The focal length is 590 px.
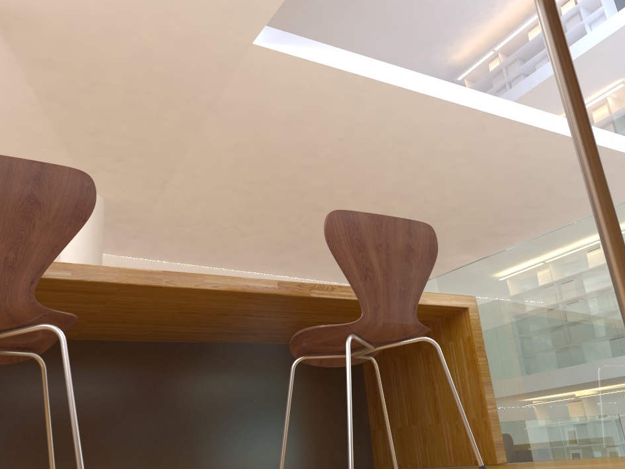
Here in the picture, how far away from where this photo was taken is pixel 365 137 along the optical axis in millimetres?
5876

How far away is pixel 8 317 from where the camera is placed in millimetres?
1129

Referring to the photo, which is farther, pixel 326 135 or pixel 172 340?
pixel 326 135

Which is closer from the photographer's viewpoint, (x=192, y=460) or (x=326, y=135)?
(x=192, y=460)

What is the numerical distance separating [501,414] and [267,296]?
103 centimetres

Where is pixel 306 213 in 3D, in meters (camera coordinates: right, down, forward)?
(-0.08, -0.26, 7.38)

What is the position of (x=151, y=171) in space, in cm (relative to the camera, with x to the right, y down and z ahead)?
(-169, -66, 615)

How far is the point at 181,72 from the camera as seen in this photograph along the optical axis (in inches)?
189

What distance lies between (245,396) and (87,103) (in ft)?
11.6

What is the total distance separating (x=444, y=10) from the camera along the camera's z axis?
1009 centimetres

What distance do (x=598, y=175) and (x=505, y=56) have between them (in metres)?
11.5

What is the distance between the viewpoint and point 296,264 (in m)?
8.91

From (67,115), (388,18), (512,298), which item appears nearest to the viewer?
(512,298)

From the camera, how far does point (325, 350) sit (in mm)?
1696

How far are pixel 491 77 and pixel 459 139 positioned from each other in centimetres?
568

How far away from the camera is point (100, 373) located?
2.18 metres

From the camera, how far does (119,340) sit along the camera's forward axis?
225 cm

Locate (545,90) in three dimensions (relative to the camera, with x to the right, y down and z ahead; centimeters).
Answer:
(334, -207, 853)

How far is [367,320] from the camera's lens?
5.07 ft

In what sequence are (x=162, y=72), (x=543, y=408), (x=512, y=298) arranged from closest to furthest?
1. (x=543, y=408)
2. (x=512, y=298)
3. (x=162, y=72)

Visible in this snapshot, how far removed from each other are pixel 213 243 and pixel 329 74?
3.67 m

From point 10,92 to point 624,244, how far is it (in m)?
5.28

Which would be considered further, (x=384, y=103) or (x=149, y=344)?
(x=384, y=103)
